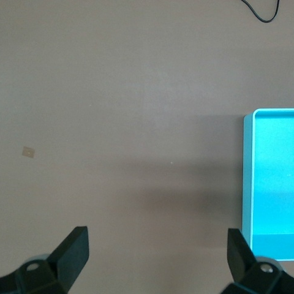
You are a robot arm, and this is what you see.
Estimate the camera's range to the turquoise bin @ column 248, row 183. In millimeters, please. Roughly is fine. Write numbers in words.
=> Five hundred twenty-three millimetres.
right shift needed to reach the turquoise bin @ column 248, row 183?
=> Yes.
